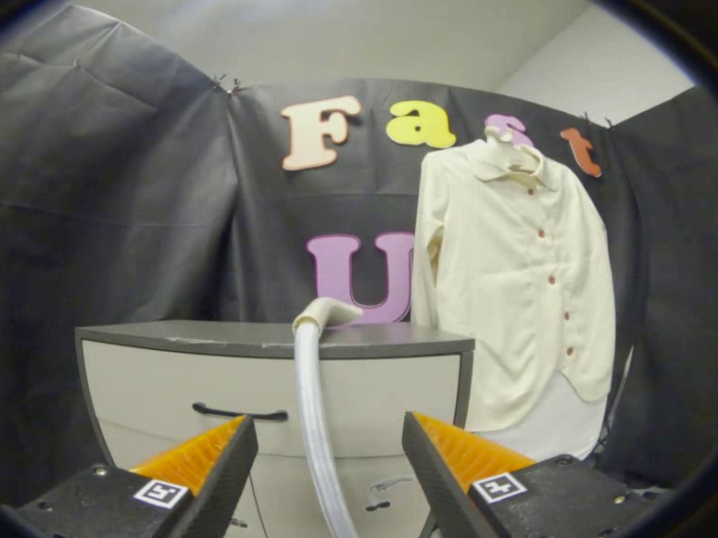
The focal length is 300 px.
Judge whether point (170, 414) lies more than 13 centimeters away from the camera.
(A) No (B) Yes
B
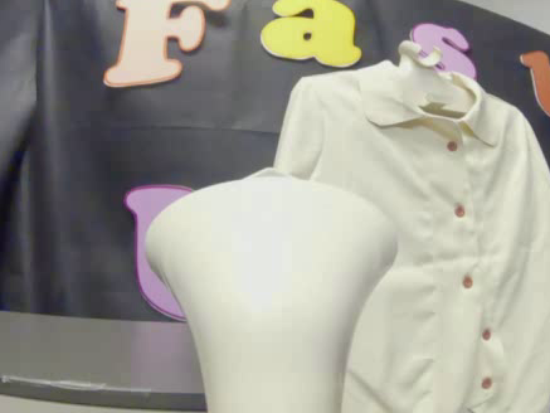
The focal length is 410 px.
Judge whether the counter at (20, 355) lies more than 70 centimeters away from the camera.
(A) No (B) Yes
A
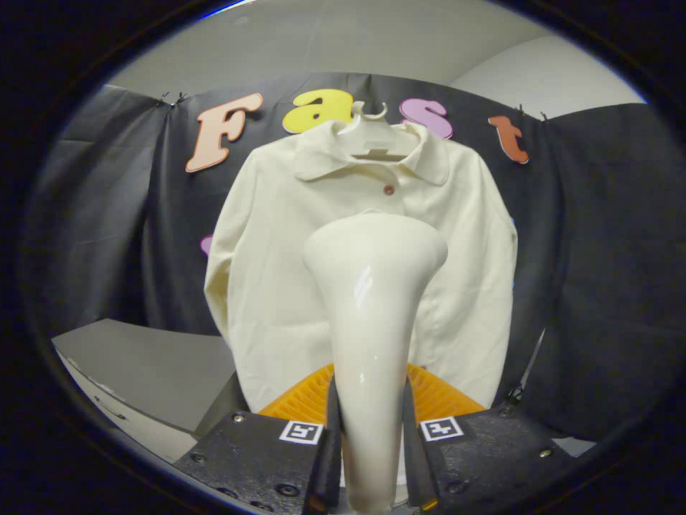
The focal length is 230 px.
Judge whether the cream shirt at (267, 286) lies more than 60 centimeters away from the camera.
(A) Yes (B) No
B
